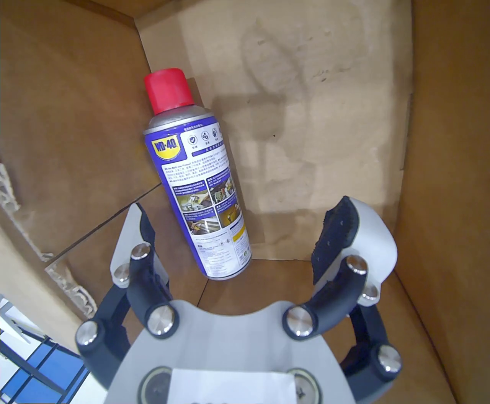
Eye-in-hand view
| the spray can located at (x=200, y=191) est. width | 5.9 cm |
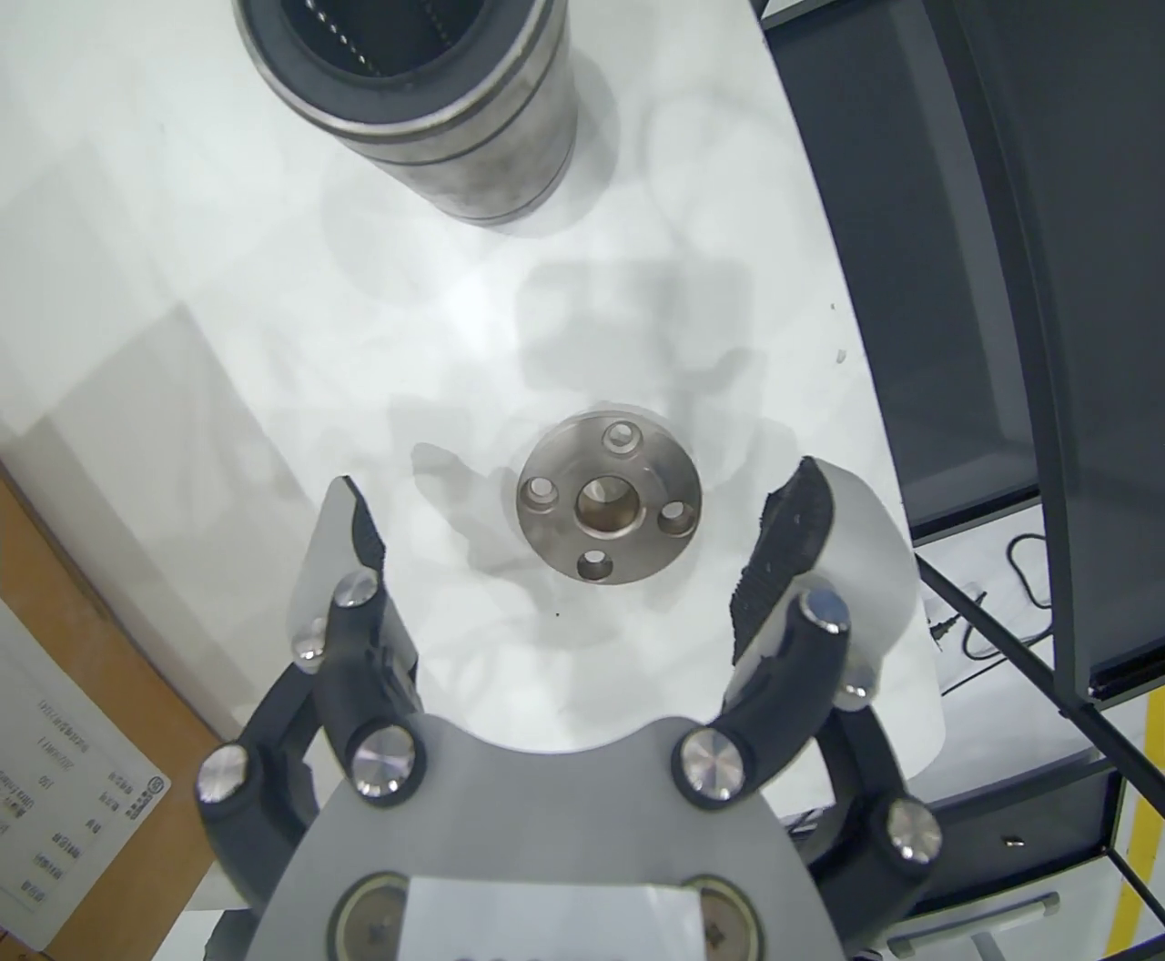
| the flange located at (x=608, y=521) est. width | 5.7 cm |
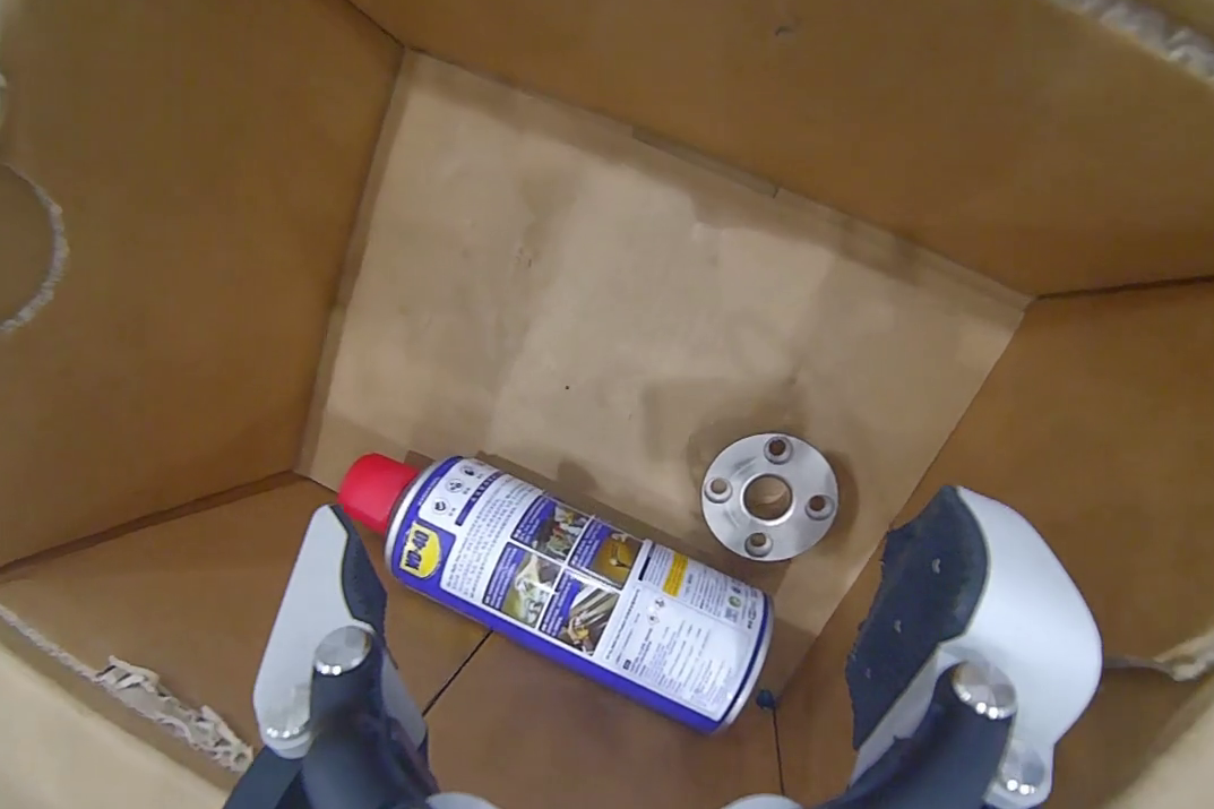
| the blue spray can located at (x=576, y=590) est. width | 5.9 cm |
